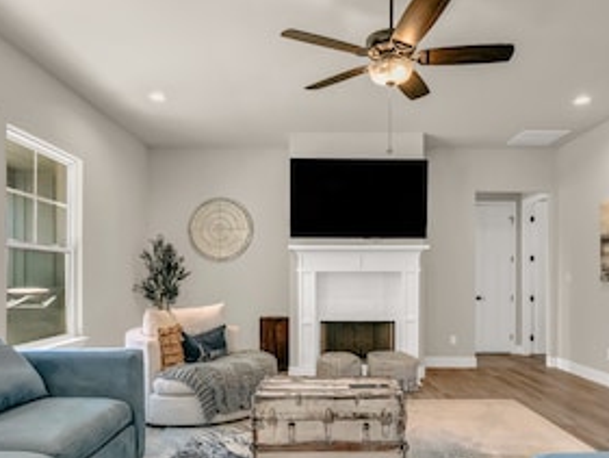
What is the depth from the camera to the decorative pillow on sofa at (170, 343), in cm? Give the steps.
Opposite edges: (169, 323), (174, 366)
Physical size parallel to the image plane ~ 33.4 cm
Size in pixels = sqrt((174 - 169)**2 + (366 - 323)**2) = 43 px
Focal length ~ 540 px
Distance = focal length * physical size / size in pixels = 540 * 33.4 / 43 = 419.4 cm
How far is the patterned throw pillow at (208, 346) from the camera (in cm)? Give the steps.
Opposite edges: (183, 349), (226, 339)
Physical size parallel to the image plane ~ 36.3 cm
Size in pixels = sqrt((226 - 183)**2 + (349 - 339)**2) = 44 px
Distance = focal length * physical size / size in pixels = 540 * 36.3 / 44 = 445.5 cm
